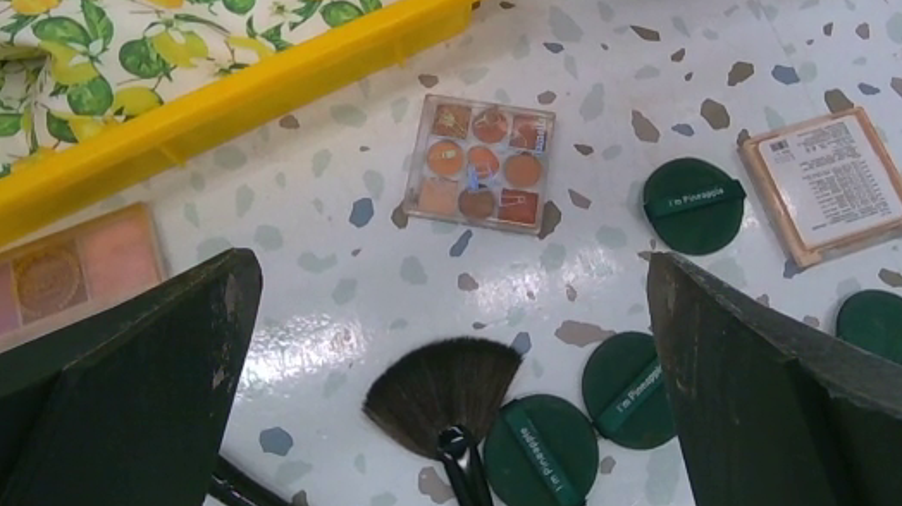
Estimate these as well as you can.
Please estimate the fingertips' distance from the palette at 481,154. Round it.
21 centimeters
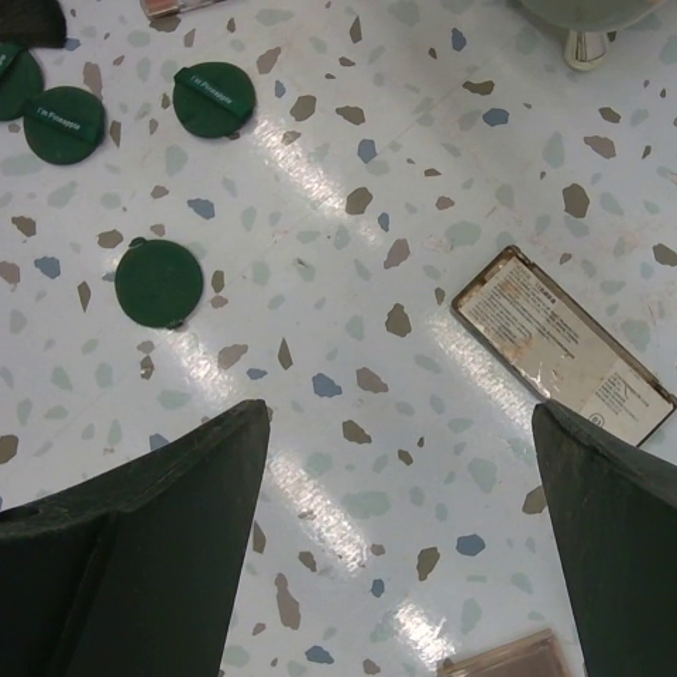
Please estimate the fingertips' distance from the thin brush. Round it.
39 centimeters
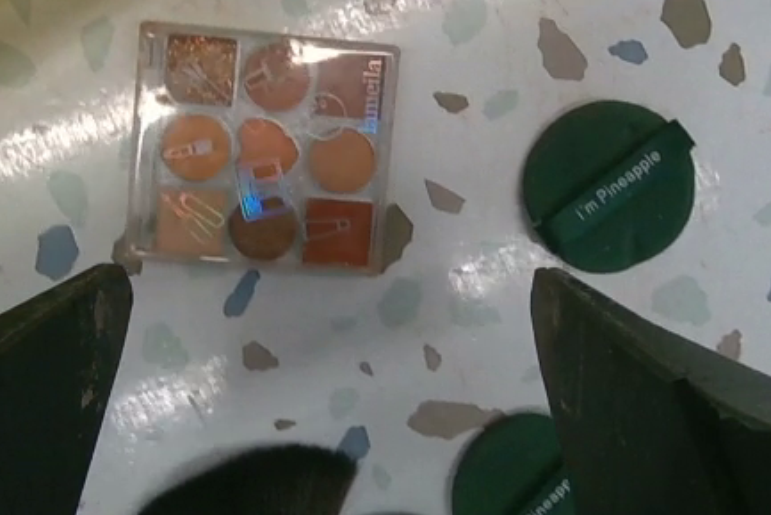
Please estimate the fingertips' distance from the small square palette. Round it.
6 centimeters
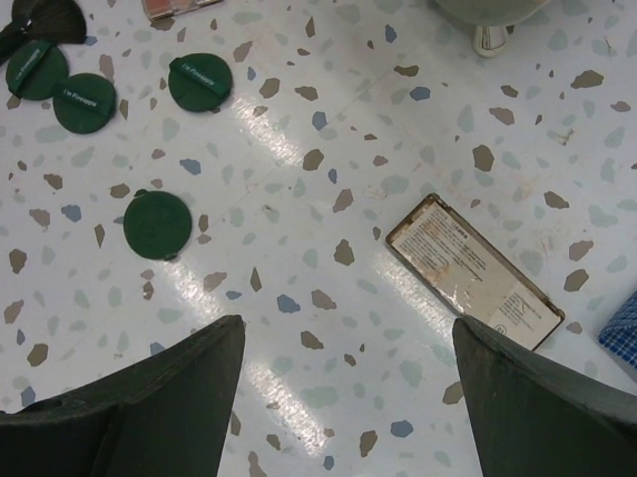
Please estimate the fingertips' distance from the thin brush. Round it.
40 centimeters
